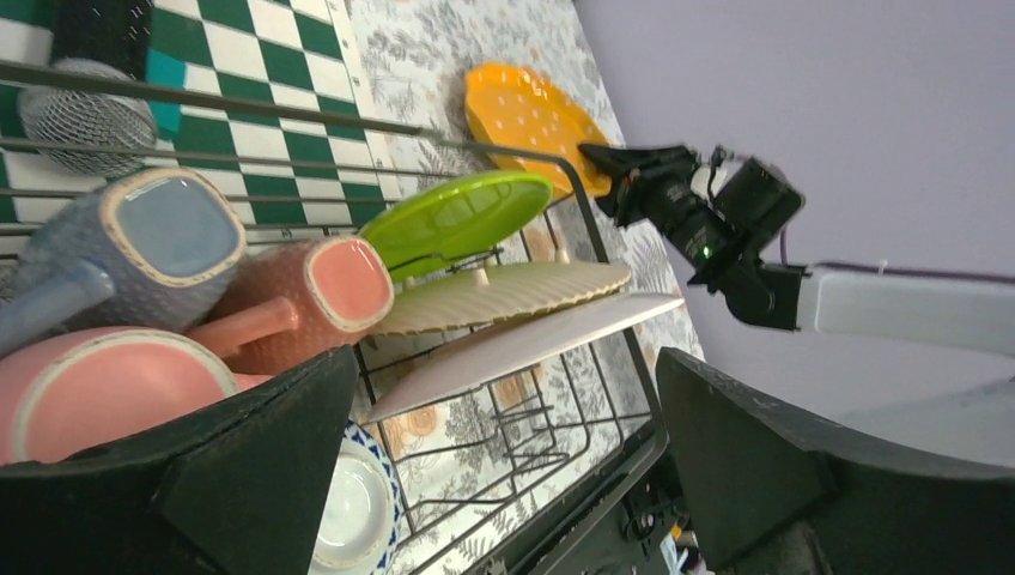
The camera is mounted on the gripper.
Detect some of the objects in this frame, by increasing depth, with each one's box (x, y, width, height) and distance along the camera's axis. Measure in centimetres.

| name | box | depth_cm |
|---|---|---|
| pink mug | [0, 327, 268, 138] | 13.4 |
| blue-gray mug | [0, 168, 247, 189] | 17.4 |
| pink mug | [188, 236, 206, 139] | 21.8 |
| white plate | [309, 422, 93, 153] | 23.5 |
| white plate | [369, 293, 314, 129] | 25.1 |
| black microphone | [18, 0, 140, 177] | 25.5 |
| beige plate | [370, 262, 261, 72] | 27.0 |
| green plate | [360, 171, 193, 111] | 30.4 |
| green checkered cloth | [0, 0, 400, 243] | 39.0 |
| metal dish rack | [0, 61, 667, 512] | 46.5 |

